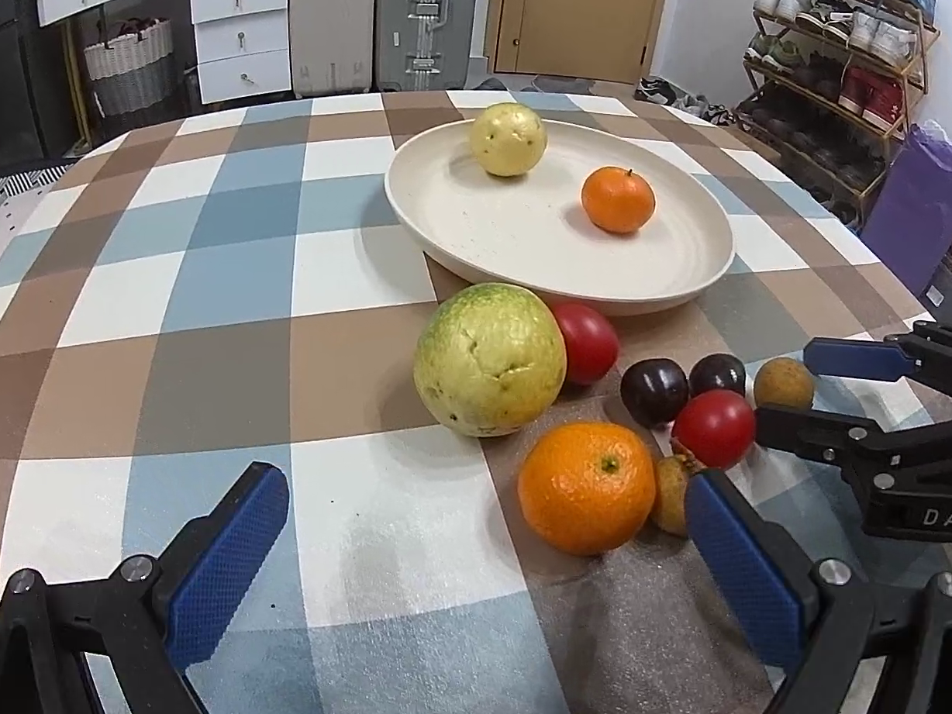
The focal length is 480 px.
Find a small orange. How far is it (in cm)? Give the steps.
Pixel: (617, 198)
Edge pixels: (587, 177), (646, 223)
Size in the image = √((646 - 587)² + (223 - 177)²) = 75 px
Actual size ≈ 4.7 cm
Depth = focal length × actual size / size in the image = 480 × 4.7 / 75 = 30.1 cm
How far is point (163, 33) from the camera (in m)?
1.286
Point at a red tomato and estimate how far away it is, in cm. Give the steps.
Pixel: (584, 344)
Edge pixels: (581, 303), (596, 382)
Size in the image = √((596 - 581)² + (382 - 303)²) = 80 px
Actual size ≈ 3.5 cm
Depth = focal length × actual size / size in the image = 480 × 3.5 / 80 = 21.0 cm
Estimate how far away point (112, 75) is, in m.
1.266
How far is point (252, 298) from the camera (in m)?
0.229
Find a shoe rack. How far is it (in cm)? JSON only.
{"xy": [829, 44], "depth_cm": 116.4}
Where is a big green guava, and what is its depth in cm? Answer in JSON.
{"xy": [489, 369], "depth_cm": 15.6}
